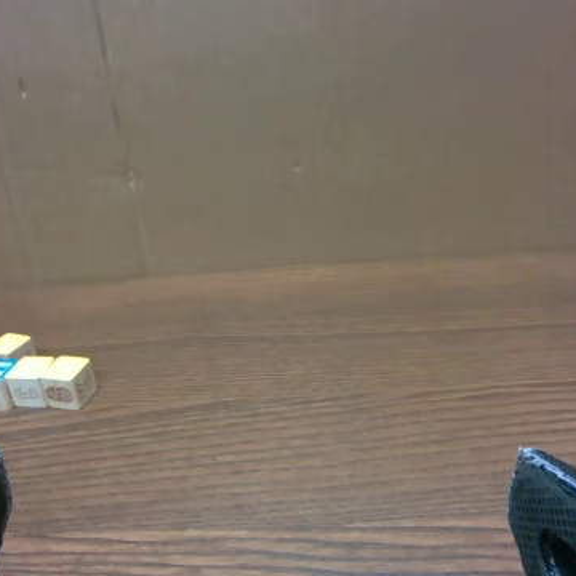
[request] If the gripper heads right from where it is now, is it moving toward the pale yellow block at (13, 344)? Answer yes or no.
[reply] No
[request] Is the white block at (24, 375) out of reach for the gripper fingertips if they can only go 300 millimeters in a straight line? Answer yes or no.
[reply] Yes
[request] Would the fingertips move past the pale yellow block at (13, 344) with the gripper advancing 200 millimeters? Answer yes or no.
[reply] No
